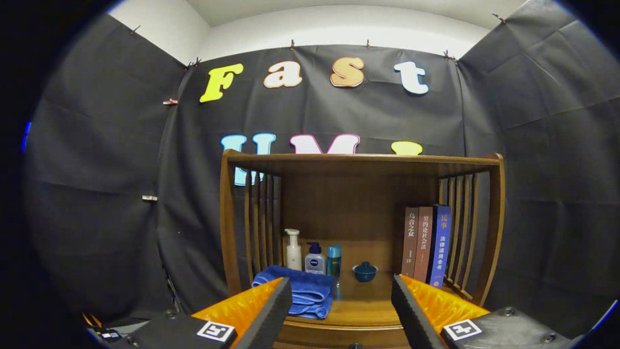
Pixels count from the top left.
Input: Locate a small blue pot and estimate the distance from the camera (cm). Don't guess: give can't see it if it isn't shown.
Output: (365, 271), 54.5 centimetres
Input: Depth to pixel (261, 47), please. [cm] Number only.
Output: 134.5
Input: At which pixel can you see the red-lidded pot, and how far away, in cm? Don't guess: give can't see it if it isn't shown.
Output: can't see it
Input: depth of pixel (398, 142)
[cm] Number only.
Output: 109.7
Input: Give a pixel on the blue towel, and its distance along the optical axis in cm. Don't guess: give can't see it if it isn't shown.
Output: (307, 293), 40.5 centimetres
